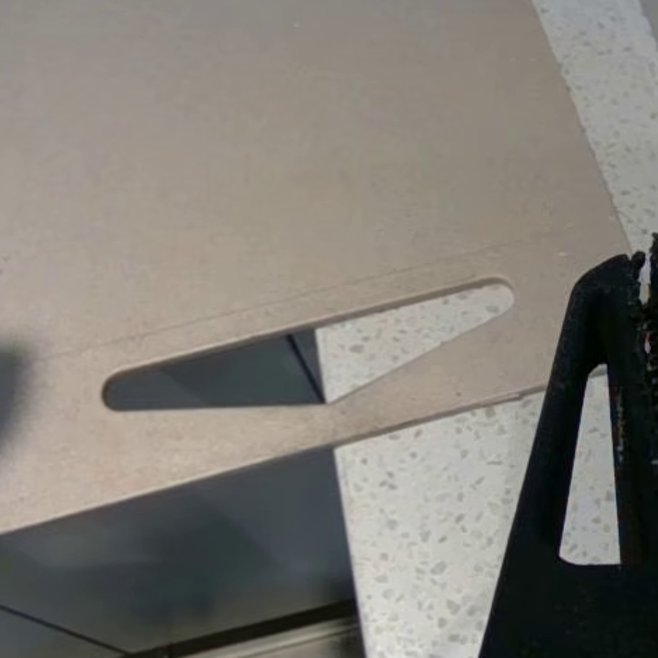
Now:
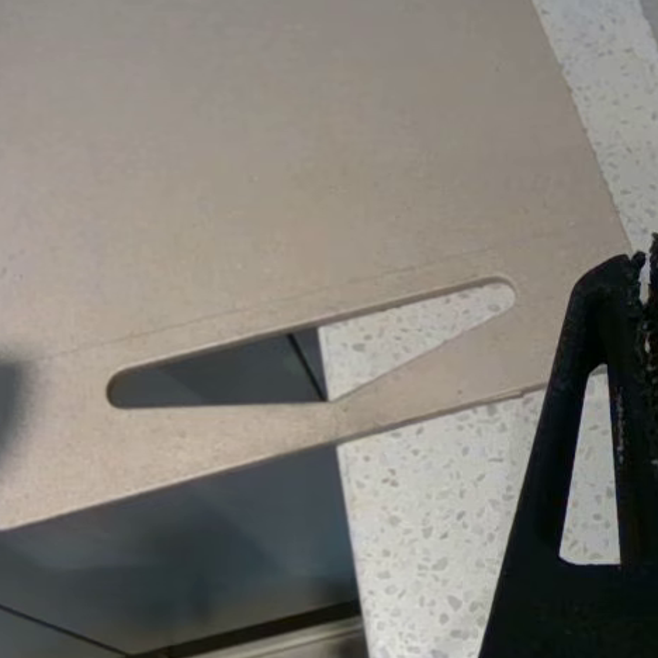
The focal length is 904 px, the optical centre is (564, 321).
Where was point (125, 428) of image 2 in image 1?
[121, 430]
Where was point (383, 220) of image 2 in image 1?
[380, 220]
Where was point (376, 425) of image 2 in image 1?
[374, 427]
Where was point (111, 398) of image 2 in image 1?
[107, 401]
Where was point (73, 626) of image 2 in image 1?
[73, 625]
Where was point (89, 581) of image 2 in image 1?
[87, 580]
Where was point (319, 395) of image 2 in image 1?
[317, 397]
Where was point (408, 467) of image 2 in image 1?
[406, 470]
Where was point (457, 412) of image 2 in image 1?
[455, 415]
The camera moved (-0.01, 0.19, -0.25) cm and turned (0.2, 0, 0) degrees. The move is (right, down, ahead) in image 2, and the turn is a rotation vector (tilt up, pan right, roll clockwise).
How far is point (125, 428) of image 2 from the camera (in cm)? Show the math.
In image 1: (121, 430)
Lens distortion: small
With the camera's turn undone = (121, 430) rotated by (-0.2, 0, 0) degrees = (121, 433)
Shift in y = 433 - 428 = 5 px, too small to triangulate
Depth ≈ 31.4 cm
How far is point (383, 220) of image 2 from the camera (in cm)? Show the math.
In image 1: (380, 220)
Lens distortion: small
With the camera's turn undone = (380, 220) rotated by (-0.2, 0, 0) degrees = (380, 223)
Shift in x = 380 - 383 = -3 px, too small to triangulate
Depth ≈ 35.7 cm
